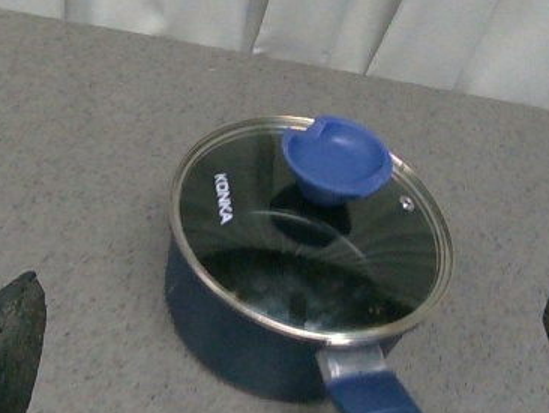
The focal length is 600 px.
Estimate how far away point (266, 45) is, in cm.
61.8
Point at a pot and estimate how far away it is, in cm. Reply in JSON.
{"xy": [270, 299], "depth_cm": 29.8}
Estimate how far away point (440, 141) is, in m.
0.578
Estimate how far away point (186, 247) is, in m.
0.312
